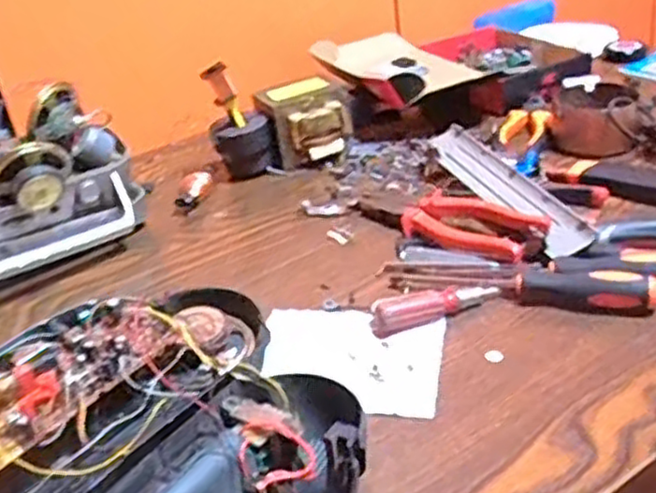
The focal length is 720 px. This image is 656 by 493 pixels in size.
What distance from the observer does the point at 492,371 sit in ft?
1.591

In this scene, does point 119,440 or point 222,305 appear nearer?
point 119,440

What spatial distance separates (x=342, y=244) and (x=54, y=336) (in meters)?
0.275

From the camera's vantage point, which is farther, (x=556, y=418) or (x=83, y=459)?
(x=556, y=418)

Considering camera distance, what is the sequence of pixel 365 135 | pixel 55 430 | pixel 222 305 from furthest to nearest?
pixel 365 135
pixel 222 305
pixel 55 430

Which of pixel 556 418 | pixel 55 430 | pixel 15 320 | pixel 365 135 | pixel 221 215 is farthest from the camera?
pixel 365 135

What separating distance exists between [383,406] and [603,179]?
322 millimetres

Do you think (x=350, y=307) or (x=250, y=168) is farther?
(x=250, y=168)

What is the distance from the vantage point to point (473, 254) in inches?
22.88

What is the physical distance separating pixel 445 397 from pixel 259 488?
0.154 metres

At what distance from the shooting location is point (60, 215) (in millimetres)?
643

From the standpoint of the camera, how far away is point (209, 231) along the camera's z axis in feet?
2.270

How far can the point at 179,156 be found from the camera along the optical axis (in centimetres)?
84.4

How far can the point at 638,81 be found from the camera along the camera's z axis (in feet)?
2.830

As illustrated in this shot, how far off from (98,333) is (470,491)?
0.246 metres

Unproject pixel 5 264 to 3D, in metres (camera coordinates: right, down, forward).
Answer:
(-0.273, 0.015, 0.603)

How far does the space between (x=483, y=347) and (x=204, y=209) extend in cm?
34.2

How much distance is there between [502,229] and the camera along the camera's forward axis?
595 millimetres

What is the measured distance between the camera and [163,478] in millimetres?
380

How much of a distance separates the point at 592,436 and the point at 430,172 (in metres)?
0.324

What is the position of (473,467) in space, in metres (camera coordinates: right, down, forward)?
(0.083, 0.126, 0.417)

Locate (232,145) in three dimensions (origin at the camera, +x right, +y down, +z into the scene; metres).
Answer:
(-0.101, -0.106, 0.761)

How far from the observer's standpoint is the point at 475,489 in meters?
0.405
